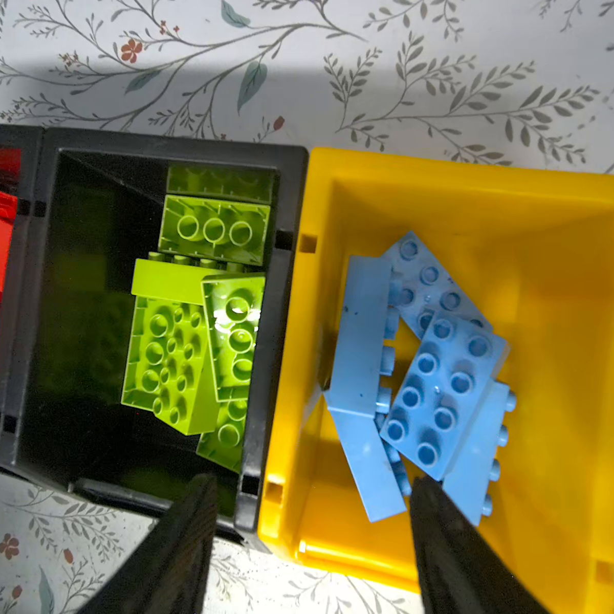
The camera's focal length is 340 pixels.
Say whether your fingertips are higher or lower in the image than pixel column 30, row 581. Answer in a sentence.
In the image, the fingertips appear higher than pixel column 30, row 581.
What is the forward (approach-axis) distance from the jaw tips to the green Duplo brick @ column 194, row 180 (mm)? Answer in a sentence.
Along where the gripper points, the separation between its tips and the green Duplo brick @ column 194, row 180 is 110 millimetres.
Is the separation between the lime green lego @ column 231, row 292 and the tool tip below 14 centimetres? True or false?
True
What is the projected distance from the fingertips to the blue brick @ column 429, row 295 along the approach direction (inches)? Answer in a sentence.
The forward offset of the blue brick @ column 429, row 295 from the gripper's fingertips along the approach axis is 3.8 inches.
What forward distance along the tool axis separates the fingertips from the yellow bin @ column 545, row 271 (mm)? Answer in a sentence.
Looking down the gripper's axis, the fingertips are behind the yellow bin @ column 545, row 271 by 91 millimetres.
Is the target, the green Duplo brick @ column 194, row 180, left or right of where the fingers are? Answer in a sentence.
To bring the tool in line with the green Duplo brick @ column 194, row 180, nudge it left.
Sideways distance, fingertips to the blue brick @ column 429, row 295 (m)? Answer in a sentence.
The lateral offset of the blue brick @ column 429, row 295 from the gripper fingertips is 0.056 metres to the right.
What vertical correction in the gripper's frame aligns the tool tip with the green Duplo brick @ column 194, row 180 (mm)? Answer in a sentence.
For the arm to point straight at the green Duplo brick @ column 194, row 180, its up/down shift in the gripper's own frame is 62 millimetres up.
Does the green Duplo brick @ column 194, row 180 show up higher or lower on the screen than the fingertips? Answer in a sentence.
In the photo, the green Duplo brick @ column 194, row 180 appears higher than the fingertips.
